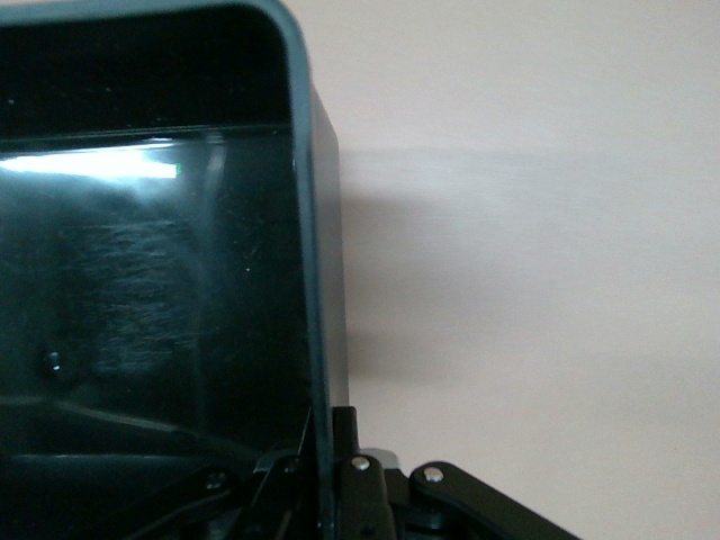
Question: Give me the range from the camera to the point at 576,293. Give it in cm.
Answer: 25.5 cm.

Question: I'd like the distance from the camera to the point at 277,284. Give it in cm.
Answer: 21.5 cm.

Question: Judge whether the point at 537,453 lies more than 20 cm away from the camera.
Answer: Yes.

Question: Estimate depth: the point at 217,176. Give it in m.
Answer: 0.206 m.

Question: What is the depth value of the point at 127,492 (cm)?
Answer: 22.4 cm.

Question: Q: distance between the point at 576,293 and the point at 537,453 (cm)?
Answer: 10.4 cm.

